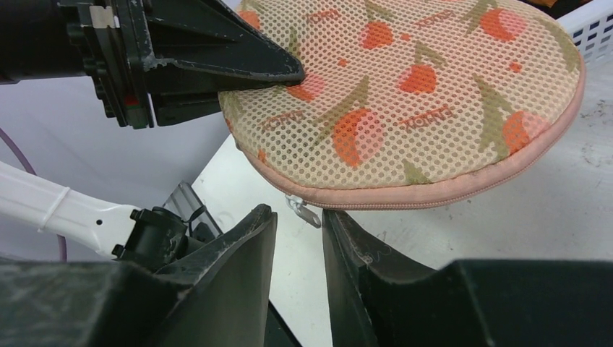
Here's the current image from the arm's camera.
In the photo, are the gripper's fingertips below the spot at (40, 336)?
no
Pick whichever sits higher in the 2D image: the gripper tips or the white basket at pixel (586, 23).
the white basket at pixel (586, 23)
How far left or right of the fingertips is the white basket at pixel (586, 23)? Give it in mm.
right by 190
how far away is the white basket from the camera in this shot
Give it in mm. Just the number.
206
